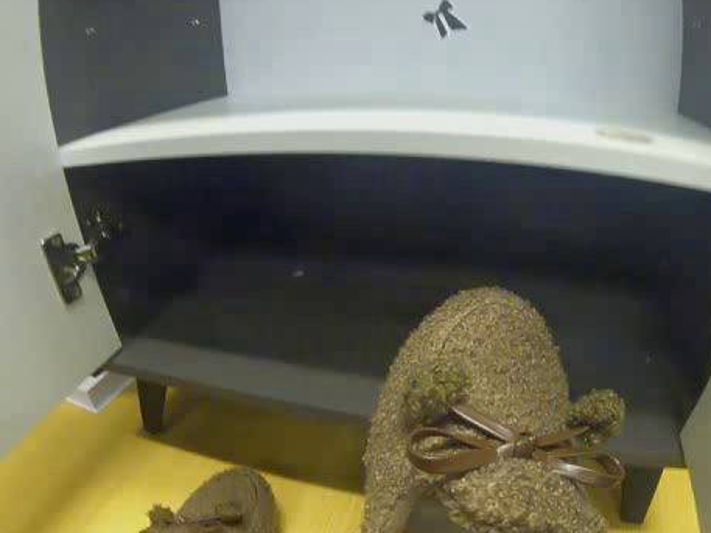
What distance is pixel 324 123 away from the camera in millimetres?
287

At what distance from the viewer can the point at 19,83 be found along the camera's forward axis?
283 mm

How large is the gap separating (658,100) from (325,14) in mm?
378

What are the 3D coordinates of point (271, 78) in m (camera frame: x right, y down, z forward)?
(-0.102, -0.264, 0.564)

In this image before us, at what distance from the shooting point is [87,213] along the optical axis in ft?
1.206

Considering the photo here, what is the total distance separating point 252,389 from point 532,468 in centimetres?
27.1

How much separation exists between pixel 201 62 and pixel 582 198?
17.94 inches

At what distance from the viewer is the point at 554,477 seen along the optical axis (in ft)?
0.357

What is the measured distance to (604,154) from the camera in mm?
223

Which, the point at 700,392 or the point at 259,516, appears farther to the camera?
the point at 259,516

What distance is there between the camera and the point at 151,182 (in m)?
0.444

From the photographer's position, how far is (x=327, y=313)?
449mm

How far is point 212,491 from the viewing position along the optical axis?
12.64 inches

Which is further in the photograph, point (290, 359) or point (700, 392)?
point (290, 359)

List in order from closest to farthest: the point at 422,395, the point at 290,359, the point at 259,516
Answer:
the point at 422,395 → the point at 259,516 → the point at 290,359

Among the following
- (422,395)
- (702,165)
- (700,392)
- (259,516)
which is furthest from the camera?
(259,516)

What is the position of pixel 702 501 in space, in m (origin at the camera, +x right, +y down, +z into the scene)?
(0.209, 0.150, 0.211)

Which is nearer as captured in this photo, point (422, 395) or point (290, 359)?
point (422, 395)

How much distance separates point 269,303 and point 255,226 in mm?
176

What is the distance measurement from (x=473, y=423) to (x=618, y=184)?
42.5cm

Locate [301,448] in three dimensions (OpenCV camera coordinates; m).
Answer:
(-0.052, 0.189, 0.429)

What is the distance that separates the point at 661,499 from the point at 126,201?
56.5cm

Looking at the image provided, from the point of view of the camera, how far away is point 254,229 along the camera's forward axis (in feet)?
2.001
